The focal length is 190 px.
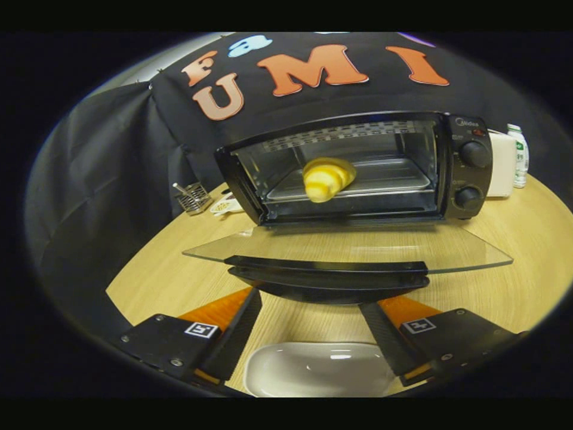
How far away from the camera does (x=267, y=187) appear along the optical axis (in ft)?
1.081

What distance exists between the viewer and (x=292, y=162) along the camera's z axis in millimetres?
433

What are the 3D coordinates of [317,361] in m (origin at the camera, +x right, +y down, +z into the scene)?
(0.023, 0.156, 0.124)

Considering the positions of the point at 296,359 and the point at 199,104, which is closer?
the point at 296,359

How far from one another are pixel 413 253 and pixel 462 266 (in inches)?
2.79

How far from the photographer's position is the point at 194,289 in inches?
11.09

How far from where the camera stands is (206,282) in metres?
0.290

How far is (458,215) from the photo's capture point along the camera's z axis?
0.177 m

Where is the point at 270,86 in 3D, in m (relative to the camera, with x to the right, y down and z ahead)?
(-0.091, -0.626, 0.639)

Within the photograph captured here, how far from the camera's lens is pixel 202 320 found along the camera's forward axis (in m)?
0.088

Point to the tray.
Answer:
(373, 179)

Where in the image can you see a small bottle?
(519, 154)

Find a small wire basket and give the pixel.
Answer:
(194, 197)

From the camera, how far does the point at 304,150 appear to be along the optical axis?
1.470ft

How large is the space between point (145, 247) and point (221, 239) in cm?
46.0

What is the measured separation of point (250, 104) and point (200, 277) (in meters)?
0.820

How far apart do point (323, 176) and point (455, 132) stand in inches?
7.23

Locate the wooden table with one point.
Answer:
(517, 239)

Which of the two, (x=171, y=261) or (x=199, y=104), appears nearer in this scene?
(x=171, y=261)

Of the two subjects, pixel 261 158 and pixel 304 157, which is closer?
pixel 261 158

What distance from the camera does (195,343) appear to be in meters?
0.058
